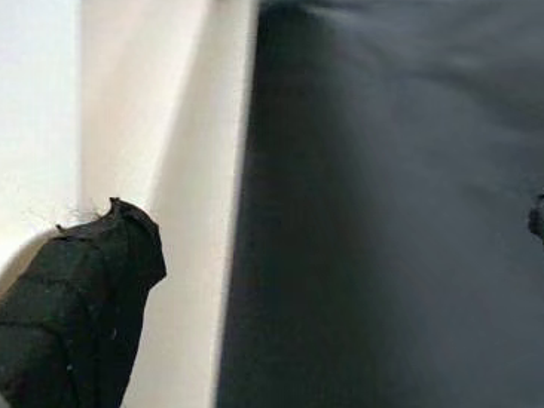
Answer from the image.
**How distant is the surface at (40, 301) from the surface at (131, 306)?**
My estimate is 21 mm.

**Estimate the real-world distance between the surface at (21, 293) and the surface at (86, 392).**
I'd say 15 mm.

**How far off is the surface at (98, 349) from whoever took this picture?**
About 80 mm.

**what is distance between the surface at (130, 276) and the surface at (131, 258)**
They're about 3 mm apart.

**How far off is the surface at (131, 258) from whoever took this picture?**
Roughly 92 mm from the viewpoint.

**Check whether the distance from the camera to the surface at (40, 301) is below 140 mm. Write 1 for yes and 0 for no.**
1

**How far from the camera would you say the surface at (130, 276) is?**
The camera is 92 mm from the surface at (130, 276).

**I want to know how far the surface at (21, 293) is from the camera.**
Approximately 76 mm.

